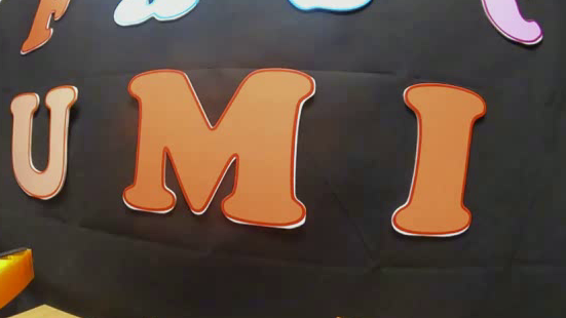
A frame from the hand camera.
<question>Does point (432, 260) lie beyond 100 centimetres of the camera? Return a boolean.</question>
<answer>false</answer>
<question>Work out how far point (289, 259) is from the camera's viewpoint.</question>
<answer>roughly 56.9 centimetres</answer>
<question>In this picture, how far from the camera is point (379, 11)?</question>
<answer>roughly 53.6 centimetres</answer>
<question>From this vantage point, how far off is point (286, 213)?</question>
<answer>roughly 55.6 centimetres</answer>
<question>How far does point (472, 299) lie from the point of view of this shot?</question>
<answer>roughly 54.6 centimetres</answer>
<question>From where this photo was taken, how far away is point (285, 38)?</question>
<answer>roughly 55.5 centimetres</answer>
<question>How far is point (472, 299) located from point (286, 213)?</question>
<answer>roughly 45.0 centimetres</answer>
